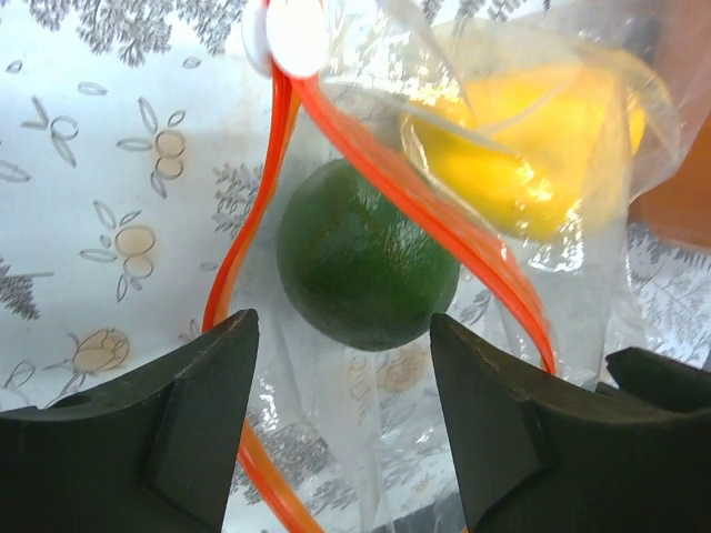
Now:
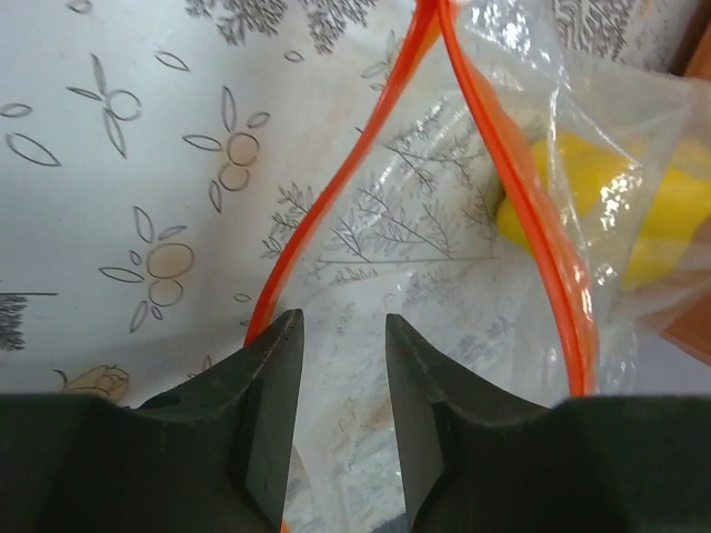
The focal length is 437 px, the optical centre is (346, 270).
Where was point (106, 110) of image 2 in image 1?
[52, 135]
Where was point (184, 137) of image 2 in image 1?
[118, 143]
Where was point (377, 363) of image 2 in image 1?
hidden
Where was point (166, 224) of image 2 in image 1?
[123, 212]
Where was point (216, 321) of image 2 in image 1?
[190, 288]
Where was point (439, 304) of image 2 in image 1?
hidden
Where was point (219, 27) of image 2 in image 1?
[120, 57]
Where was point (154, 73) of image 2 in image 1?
[81, 101]
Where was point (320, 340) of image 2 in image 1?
hidden
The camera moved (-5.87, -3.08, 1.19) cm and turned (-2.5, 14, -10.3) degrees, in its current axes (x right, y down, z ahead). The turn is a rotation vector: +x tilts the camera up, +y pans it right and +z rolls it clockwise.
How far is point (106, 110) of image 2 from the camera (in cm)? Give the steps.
Match in image 1: (52, 135)
Lens distortion: small
Corrected for the turn = (52, 135) rotated by (2.5, -14, 10.3) degrees = (-104, 5)
Parallax in x = -104 - 106 = -210 px
Pixels from centre = -104 - 346 = -450 px
Depth = (focal length · move right - pixels from centre · move ahead) / parallax = (437 · (-5.87) - (-450) · 1.19) / (-210) = (-2565.19 - (-535.5)) / (-210) = -2029.69 / (-210) = 9.7 cm
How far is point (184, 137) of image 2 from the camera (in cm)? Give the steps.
Match in image 1: (118, 143)
Lens distortion: small
Corrected for the turn = (118, 143) rotated by (2.5, -14, 10.3) degrees = (-10, 40)
Parallax in x = -10 - 184 = -194 px
Pixels from centre = -10 - 346 = -356 px
Depth = (focal length · move right - pixels from centre · move ahead) / parallax = (437 · (-5.87) - (-356) · 1.19) / (-194) = (-2565.19 - (-423.64)) / (-194) = -2141.55 / (-194) = 11.0 cm
